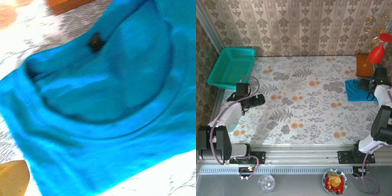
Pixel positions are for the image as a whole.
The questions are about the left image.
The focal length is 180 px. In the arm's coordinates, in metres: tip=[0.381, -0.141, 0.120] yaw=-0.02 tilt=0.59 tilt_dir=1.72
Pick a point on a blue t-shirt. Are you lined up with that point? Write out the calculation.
Blue t-shirt: pixel (117, 110)
Where the gripper would land: (124, 151)
Gap right in the image: about -0.005 m
Gap up in the image: about 0.037 m
Image right, in the arm's axes = (cos(yaw), sin(yaw)) = (cos(-0.02), sin(-0.02)) = (1.000, -0.020)
Image up, in the arm's axes = (-sin(yaw), cos(yaw)) = (0.020, 1.000)
Move = gap right * image right + gap up * image up = -0.005 * (1.000, -0.020) + 0.037 * (0.020, 1.000) = (-0.004, 0.037) m
Goal = tip + move = (0.381, -0.141) + (-0.004, 0.037) = (0.377, -0.104) m
Length of the move = sqrt((-0.004)^2 + 0.037^2) = 0.037 m
Lined up (within 0.02 m)? 0.037 >= 0.02, so no
